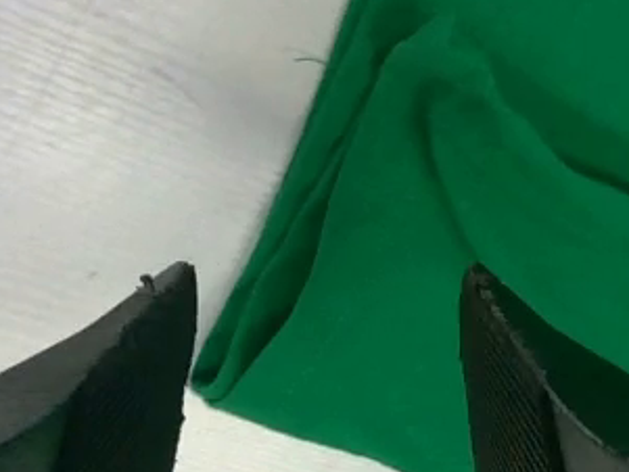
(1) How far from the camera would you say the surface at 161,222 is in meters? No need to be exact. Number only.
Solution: 0.20
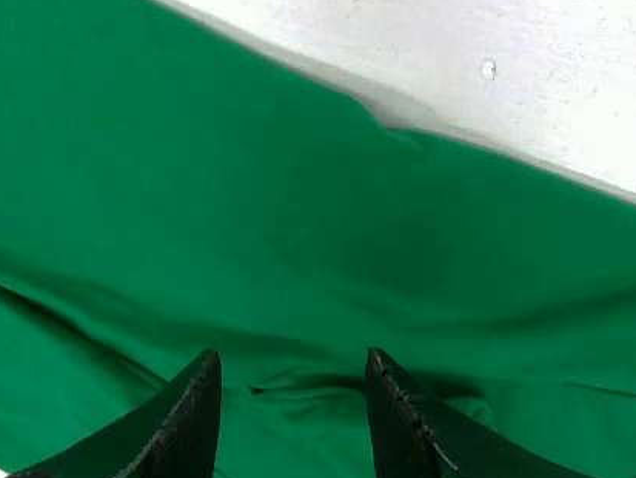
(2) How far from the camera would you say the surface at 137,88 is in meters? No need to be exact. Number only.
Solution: 0.17
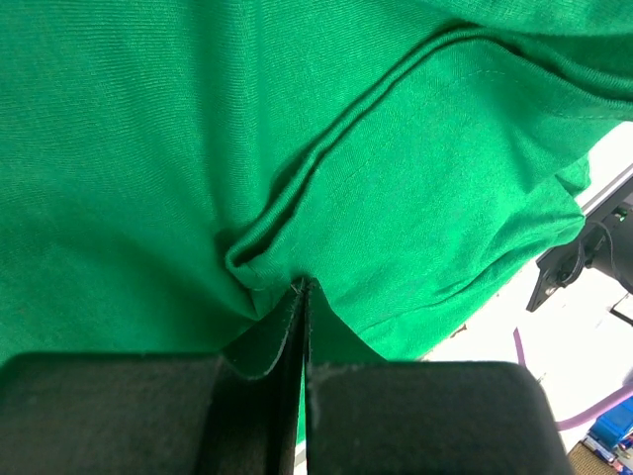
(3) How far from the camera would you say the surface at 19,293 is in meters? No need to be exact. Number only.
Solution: 0.09
